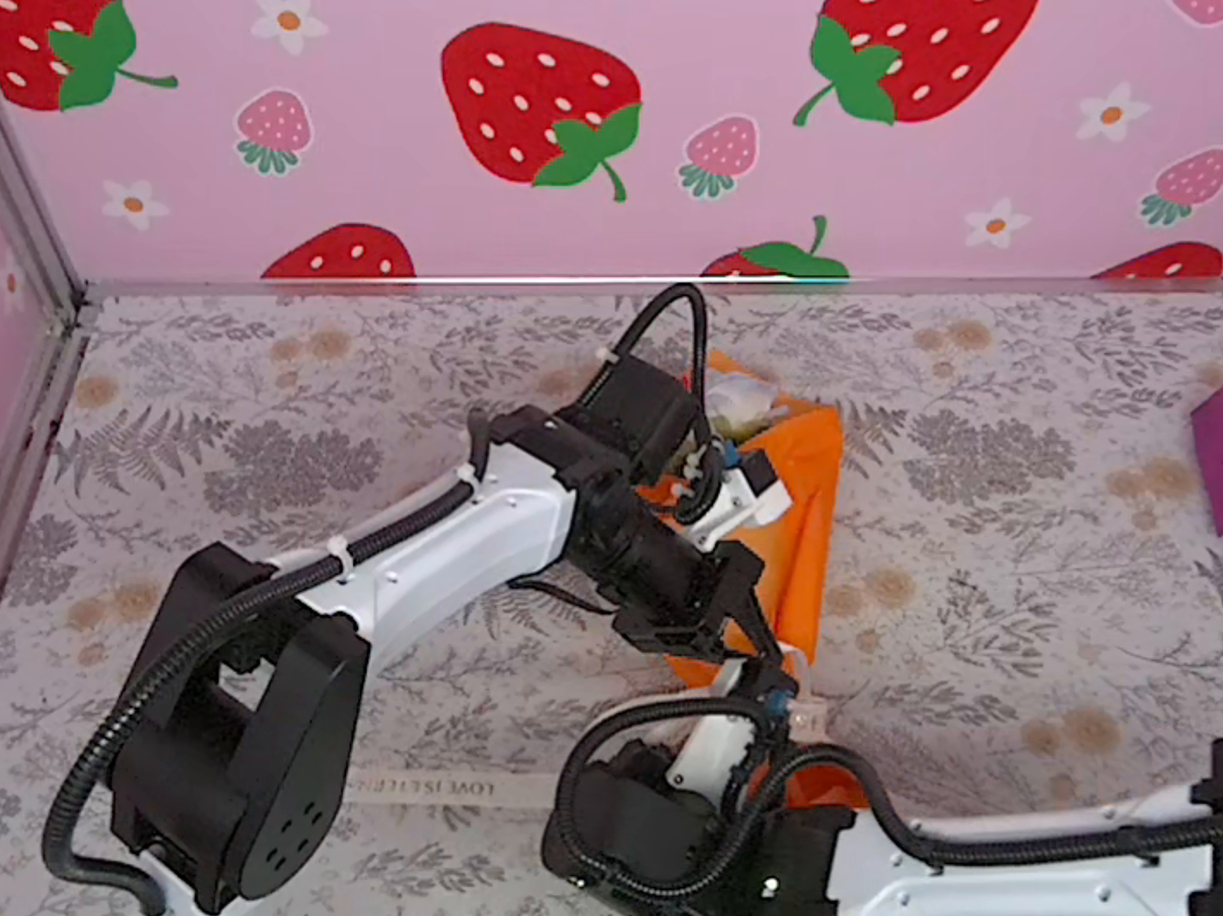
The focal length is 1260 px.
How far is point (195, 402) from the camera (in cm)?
115.4
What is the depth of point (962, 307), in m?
1.233
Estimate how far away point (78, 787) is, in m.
0.440
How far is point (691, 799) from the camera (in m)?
0.734
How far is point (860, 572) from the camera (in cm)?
103.8
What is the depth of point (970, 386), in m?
1.168
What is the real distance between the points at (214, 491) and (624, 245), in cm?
45.3
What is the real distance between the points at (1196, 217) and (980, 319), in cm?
23.1
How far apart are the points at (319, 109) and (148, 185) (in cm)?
19.0
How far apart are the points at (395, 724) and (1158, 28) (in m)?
0.849
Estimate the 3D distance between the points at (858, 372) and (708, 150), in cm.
25.0
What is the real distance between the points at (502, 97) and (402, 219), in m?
0.180
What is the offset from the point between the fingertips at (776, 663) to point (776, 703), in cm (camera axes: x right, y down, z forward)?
-1.5, 0.2, -10.4
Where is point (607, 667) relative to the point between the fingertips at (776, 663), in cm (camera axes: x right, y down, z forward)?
-11.3, 2.9, 13.2
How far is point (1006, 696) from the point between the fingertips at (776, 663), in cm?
23.3
